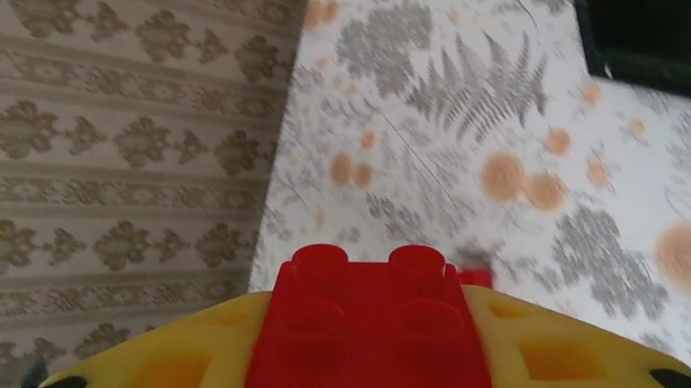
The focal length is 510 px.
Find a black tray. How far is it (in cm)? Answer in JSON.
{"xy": [635, 8], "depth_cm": 33.3}
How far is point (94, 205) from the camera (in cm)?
64.4
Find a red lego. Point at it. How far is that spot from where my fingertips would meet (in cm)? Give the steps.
Where the fingertips would meet: at (365, 314), depth ≈ 9.3 cm
Red lego: at (357, 335), depth ≈ 7.4 cm
Ahead = object depth − fingertip depth = 7.4 − 9.3 = -1.9 cm
Right of the fingertips ≈ -0.1 cm
Down from the fingertips ≈ -0.4 cm
Straight-line distance = √(ahead² + right² + down²) = √((-1.9)² + (-0.1)² + (-0.4)²) = 1.9 cm
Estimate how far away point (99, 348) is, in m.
0.676
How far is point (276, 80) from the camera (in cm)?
77.1
